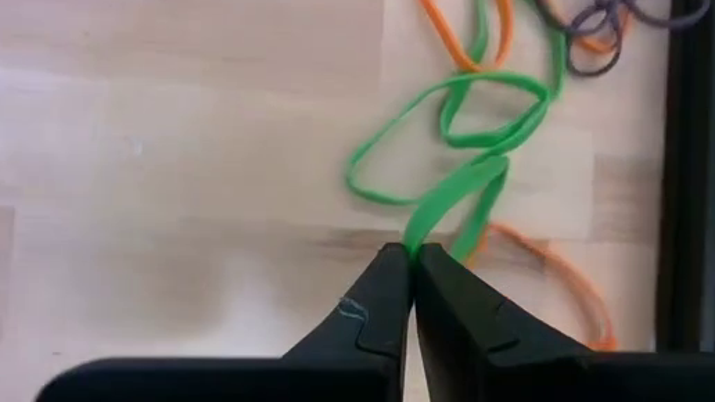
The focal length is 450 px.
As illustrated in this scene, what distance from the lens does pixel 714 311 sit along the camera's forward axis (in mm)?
159

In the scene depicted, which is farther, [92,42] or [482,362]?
[92,42]

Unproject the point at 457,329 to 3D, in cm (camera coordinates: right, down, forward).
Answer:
(1.6, 2.0, 7.0)

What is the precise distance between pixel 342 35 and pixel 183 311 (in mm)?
108

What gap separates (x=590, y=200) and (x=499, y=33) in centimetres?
7.2

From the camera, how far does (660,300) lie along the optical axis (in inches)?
6.75

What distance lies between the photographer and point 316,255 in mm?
156

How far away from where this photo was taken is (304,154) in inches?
6.12

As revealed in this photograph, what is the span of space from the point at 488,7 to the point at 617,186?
0.278 ft

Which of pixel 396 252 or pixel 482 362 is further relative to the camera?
pixel 396 252

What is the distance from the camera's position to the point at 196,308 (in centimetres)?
15.2

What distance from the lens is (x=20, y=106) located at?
0.14 meters

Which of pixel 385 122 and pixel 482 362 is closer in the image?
pixel 482 362

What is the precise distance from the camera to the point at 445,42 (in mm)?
158

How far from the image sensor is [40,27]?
0.14 meters

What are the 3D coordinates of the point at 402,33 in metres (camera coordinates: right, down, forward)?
(0.016, -0.060, 0.159)

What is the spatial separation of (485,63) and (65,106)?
14.3 cm

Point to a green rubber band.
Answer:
(467, 137)
